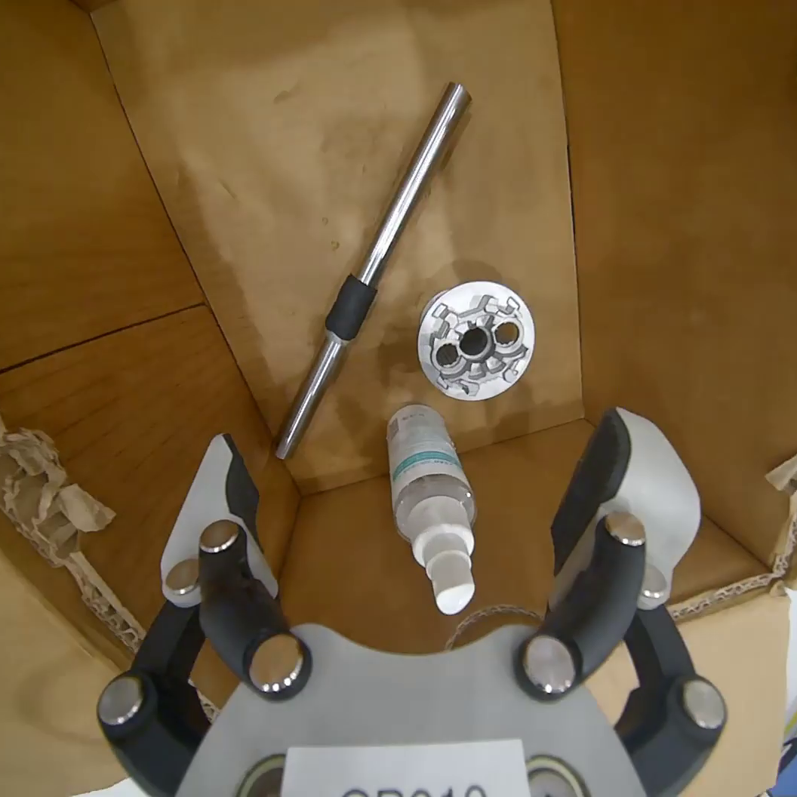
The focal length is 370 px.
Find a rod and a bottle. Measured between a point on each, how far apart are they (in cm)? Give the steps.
Rod: at (395, 226), depth ≈ 20.4 cm
Bottle: at (430, 484), depth ≈ 18.8 cm
Offset across the image ≈ 14.3 cm
Depth offset = 20.4 − 18.8 = 1.6 cm
Straight-line distance = √(offset across the image² + depth offset²) = √(14.3² + 1.6²) = 14.4 cm
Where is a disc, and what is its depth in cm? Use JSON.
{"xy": [475, 349], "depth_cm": 20.5}
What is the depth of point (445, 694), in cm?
6.0
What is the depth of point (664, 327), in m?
0.175
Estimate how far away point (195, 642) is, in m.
0.079
